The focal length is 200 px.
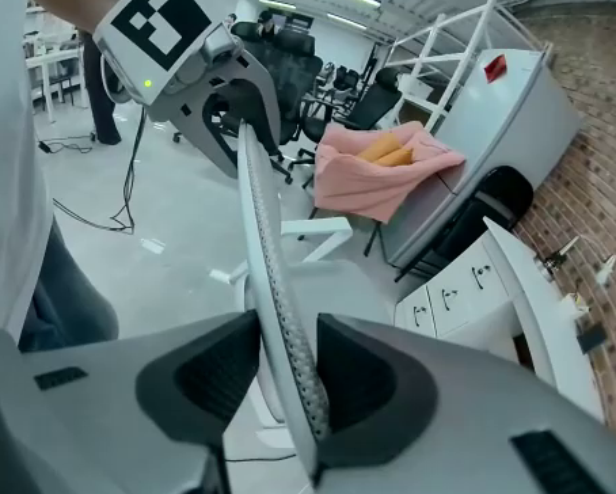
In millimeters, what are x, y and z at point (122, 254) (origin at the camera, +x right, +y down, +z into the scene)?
(-949, 75, 836)

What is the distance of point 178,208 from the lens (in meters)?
1.138

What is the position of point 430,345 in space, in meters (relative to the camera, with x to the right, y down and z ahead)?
(0.045, 0.037, 0.069)

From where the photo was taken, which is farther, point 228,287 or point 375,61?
point 375,61

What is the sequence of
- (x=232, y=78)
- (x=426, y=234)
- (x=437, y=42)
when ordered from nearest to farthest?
(x=232, y=78), (x=426, y=234), (x=437, y=42)

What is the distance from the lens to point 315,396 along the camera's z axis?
84mm

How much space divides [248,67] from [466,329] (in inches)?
43.67

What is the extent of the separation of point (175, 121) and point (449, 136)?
4.881ft

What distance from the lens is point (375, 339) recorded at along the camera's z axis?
3.08 inches

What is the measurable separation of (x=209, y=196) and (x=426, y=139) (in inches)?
60.32

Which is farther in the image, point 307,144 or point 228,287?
point 307,144

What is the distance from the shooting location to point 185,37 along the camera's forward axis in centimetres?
8.0

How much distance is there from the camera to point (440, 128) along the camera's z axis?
3.797ft

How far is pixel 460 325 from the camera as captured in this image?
78.4cm

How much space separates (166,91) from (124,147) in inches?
79.35

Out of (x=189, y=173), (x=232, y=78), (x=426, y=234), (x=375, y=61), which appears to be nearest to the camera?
(x=232, y=78)

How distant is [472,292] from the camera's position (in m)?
0.776

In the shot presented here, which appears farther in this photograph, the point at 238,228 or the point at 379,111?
the point at 379,111

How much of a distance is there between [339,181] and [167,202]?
108.7cm

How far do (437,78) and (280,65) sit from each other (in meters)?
1.906

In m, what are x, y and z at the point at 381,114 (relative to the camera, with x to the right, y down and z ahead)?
(0.644, -1.080, 1.460)

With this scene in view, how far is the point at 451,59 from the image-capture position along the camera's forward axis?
996 millimetres

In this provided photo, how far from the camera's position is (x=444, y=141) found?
3.622 ft
